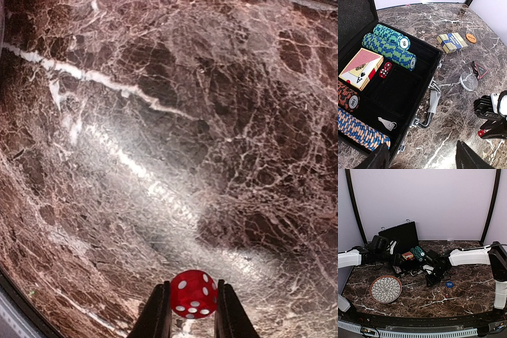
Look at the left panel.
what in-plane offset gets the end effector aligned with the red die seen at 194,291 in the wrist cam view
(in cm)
0.0 centimeters to the right; 0.9 centimeters up

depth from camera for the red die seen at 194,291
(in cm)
8.5 centimeters

